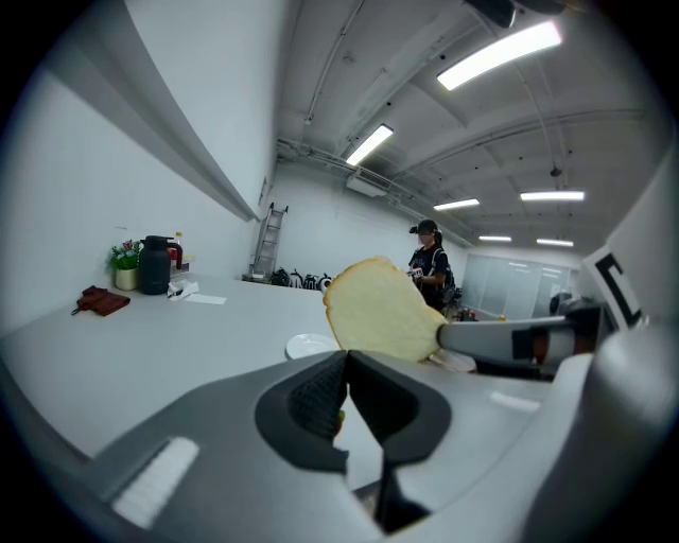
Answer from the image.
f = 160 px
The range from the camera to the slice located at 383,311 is 0.179 m.
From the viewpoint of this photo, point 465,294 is 5.477 m away.
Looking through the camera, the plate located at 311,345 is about 0.418 m away.
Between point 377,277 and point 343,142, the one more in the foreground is point 377,277.
